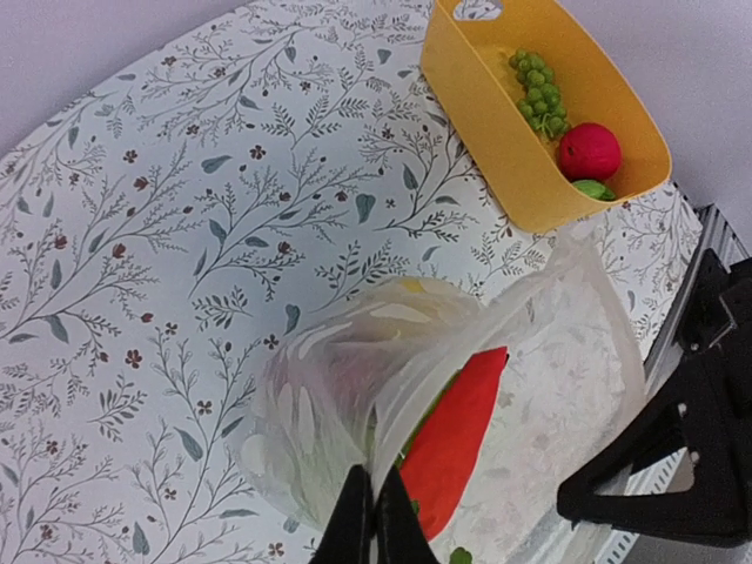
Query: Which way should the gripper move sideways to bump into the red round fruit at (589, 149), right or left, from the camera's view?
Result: right
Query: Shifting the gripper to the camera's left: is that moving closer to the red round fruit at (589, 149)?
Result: no
